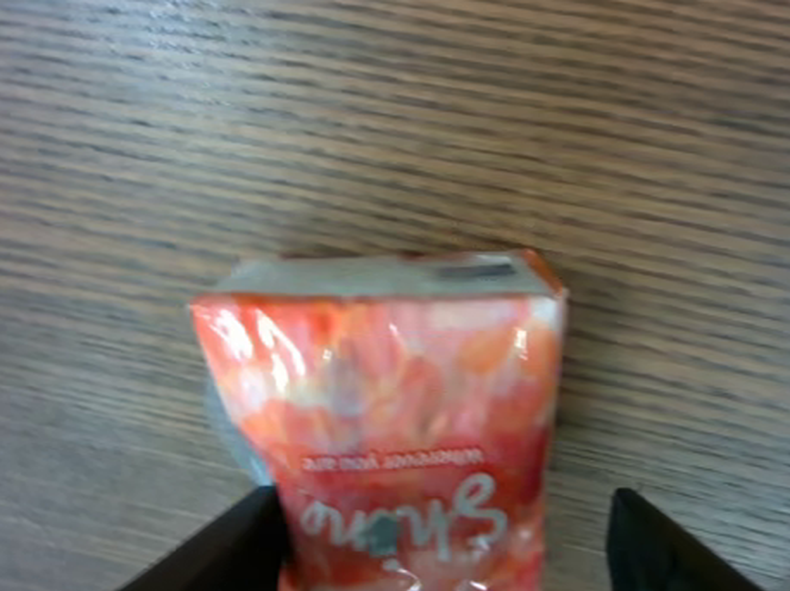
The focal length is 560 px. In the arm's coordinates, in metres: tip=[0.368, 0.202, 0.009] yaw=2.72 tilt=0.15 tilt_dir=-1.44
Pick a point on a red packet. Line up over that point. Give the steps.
Red packet: at (385, 355)
Where the gripper would land: (445, 513)
Gap right in the picture: about -0.007 m
Gap up in the picture: about 0.033 m
Picture right, in the arm's axes = (cos(yaw), sin(yaw)) = (cos(2.72), sin(2.72)) = (-0.912, 0.409)
Picture up, in the arm's axes = (-sin(yaw), cos(yaw)) = (-0.409, -0.912)
Move = gap right * picture right + gap up * picture up = -0.007 * (-0.912, 0.409) + 0.033 * (-0.409, -0.912) = (-0.007, -0.033) m
New position = tip + move = (0.368, 0.202) + (-0.007, -0.033) = (0.361, 0.169) m
Distance to move = sqrt((-0.007)^2 + (-0.033)^2) = 0.034 m
Lined up before moving (within 0.02 m)? 0.034 >= 0.02, so no
